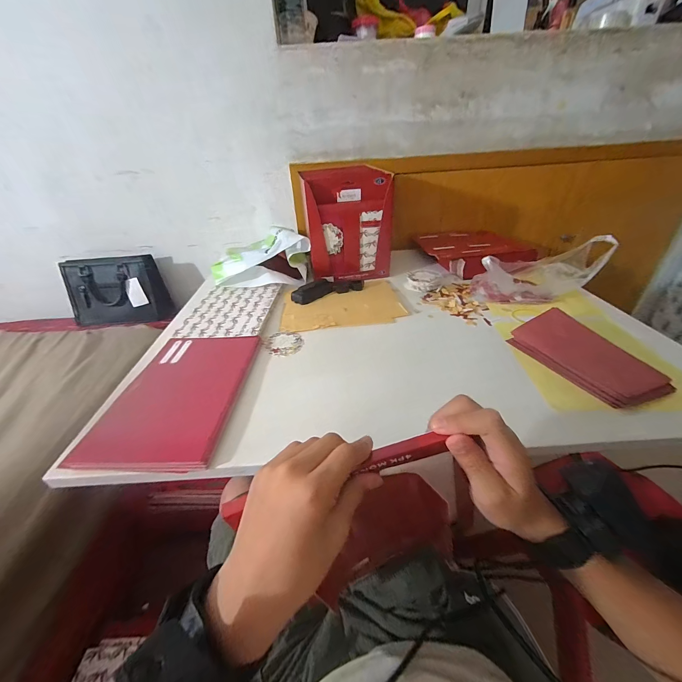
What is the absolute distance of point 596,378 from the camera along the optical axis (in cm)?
39.9

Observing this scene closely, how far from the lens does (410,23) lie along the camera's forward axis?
91.0cm

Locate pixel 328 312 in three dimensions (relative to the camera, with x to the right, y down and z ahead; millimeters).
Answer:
(-28, -62, 624)

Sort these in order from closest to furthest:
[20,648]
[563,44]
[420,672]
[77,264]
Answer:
[420,672] → [20,648] → [563,44] → [77,264]

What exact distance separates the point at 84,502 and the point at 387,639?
1.860 ft

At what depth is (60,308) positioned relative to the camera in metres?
1.19

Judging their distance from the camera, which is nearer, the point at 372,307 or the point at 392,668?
the point at 392,668

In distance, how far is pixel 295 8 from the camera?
0.69 metres

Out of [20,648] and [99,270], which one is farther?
[99,270]

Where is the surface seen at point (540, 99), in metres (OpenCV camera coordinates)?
(0.548, -0.661, 0.786)

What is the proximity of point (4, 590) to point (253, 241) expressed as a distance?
0.87 metres

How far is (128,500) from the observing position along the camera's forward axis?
2.012ft

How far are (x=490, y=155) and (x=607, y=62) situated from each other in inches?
12.69

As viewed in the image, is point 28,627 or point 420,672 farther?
point 28,627

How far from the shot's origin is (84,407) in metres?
0.59

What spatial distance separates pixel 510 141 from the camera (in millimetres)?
843

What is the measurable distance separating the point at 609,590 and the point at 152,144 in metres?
1.20

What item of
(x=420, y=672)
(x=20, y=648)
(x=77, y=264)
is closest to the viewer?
(x=420, y=672)

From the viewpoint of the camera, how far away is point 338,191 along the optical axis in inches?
25.53

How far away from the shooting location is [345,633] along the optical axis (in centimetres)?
32.3

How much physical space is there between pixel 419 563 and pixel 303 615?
0.513 feet

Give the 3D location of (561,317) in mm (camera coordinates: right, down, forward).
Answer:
(380, -41, 494)

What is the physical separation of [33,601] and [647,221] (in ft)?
6.01
